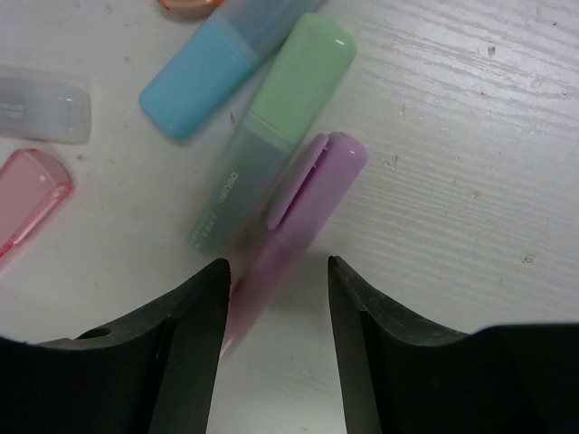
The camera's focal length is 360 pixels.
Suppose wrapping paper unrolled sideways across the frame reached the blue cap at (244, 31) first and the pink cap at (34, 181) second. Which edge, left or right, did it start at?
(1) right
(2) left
1

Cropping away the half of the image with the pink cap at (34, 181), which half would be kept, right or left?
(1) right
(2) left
1

